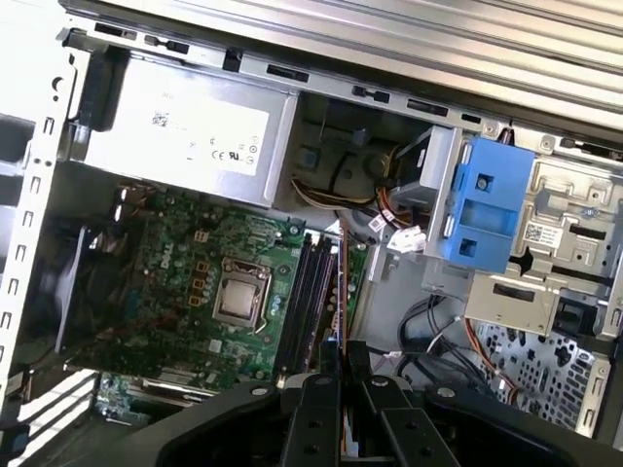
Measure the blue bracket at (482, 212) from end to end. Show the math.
Real span ≈ 8.1 cm
Opposite edges: (469, 265), (500, 143)
Apparent span = sqrt((500 - 469)^2 + (265 - 143)^2) = 126 px
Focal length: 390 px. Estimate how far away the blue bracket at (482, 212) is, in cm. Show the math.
Depth = focal length * real span / apparent span = 390 * 8.1 / 126 = 25.1 cm
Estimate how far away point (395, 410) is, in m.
0.098
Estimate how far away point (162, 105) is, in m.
0.253
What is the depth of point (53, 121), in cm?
23.8
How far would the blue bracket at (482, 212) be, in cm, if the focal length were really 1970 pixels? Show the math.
Depth = focal length * real span / apparent span = 1970 * 8.1 / 126 = 126.6 cm
